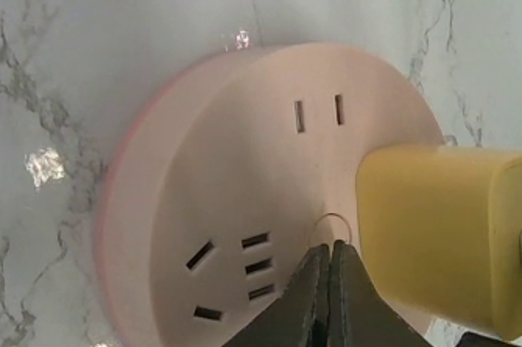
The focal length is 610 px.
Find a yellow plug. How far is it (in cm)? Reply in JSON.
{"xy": [446, 213], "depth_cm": 13.6}
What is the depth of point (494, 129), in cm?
24.7
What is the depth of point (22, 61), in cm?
13.1
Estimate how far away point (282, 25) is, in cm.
17.5
